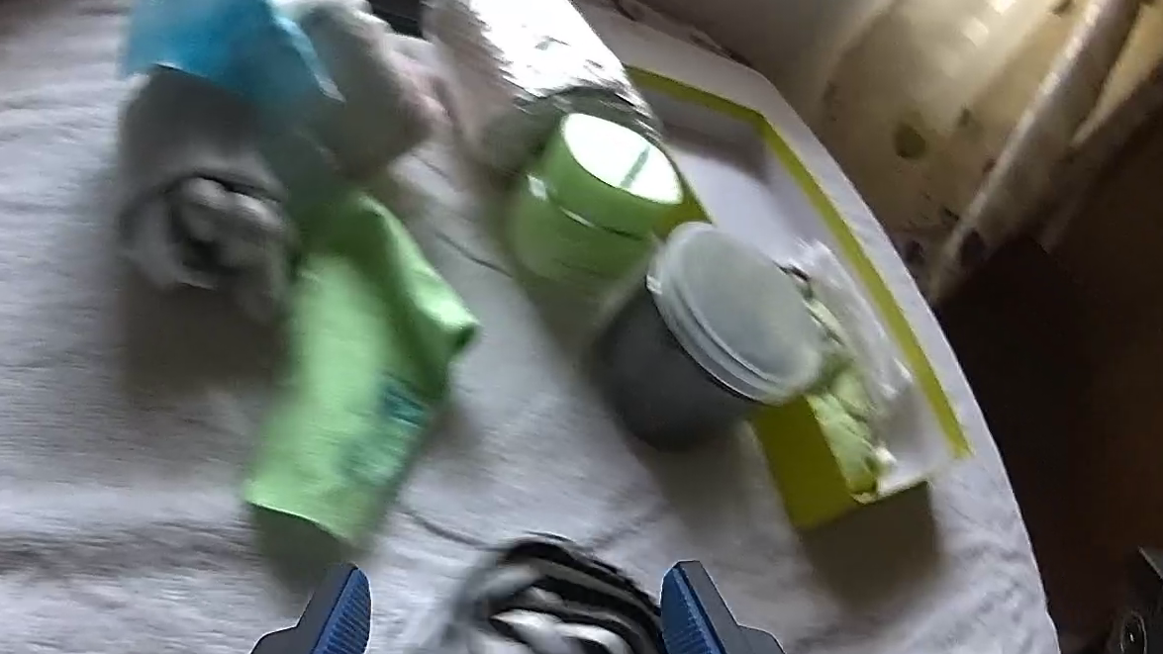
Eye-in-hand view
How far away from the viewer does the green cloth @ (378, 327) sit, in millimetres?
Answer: 189mm
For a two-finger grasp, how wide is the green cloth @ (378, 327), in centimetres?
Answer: 5.2cm
